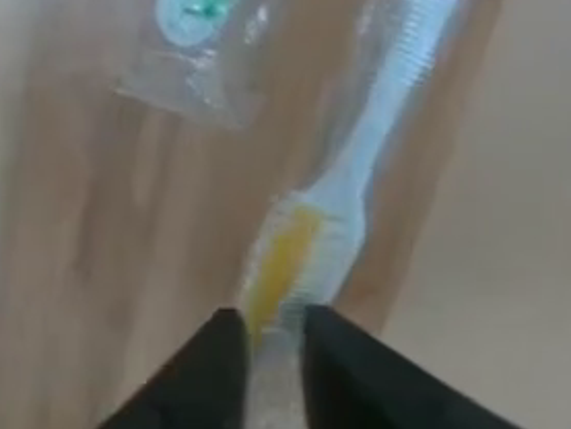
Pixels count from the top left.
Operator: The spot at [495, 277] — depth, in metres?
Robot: Around 0.122 metres.
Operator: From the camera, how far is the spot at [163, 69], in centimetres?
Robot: It's roughly 11.0 centimetres from the lens.
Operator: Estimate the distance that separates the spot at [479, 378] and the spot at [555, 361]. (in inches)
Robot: About 0.5 inches, straight-line.
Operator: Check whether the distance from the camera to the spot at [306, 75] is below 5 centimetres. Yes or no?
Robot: no
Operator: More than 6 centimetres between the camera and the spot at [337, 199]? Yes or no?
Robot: yes
